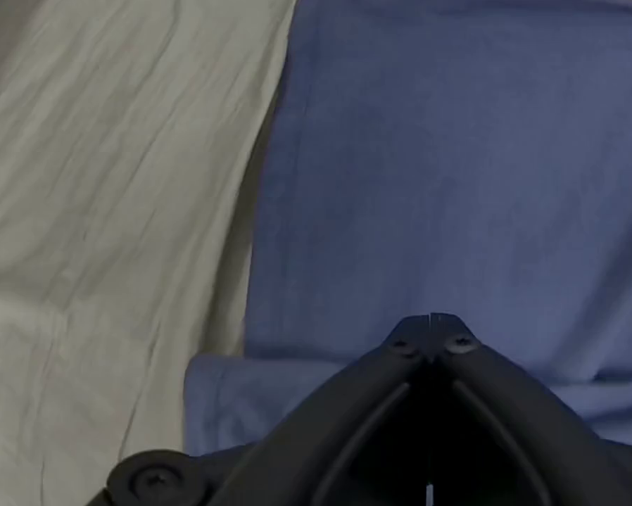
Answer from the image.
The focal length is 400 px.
Input: How far is the surface at (302, 372) from where the picture was taken?
Output: 19.6 cm
Input: Find the depth of the surface at (555, 31).
Output: 20.9 cm
Input: Depth to the surface at (310, 181), please.
Output: 22.2 cm
Input: Estimate how far the surface at (555, 31) lies from the surface at (555, 2) in the physical scene.
Output: 3.4 cm
Input: Checking: how far is the surface at (555, 2) from my camera right now?
Output: 21.4 cm
Input: Is the surface at (277, 465) further away from the camera than the surface at (608, 218)?
Output: no
Input: Guess how far the surface at (450, 218) is from the lens.
Output: 20.0 cm
Input: What is the distance between the surface at (608, 218) and the surface at (302, 372), measured point to point?
Output: 18.1 cm
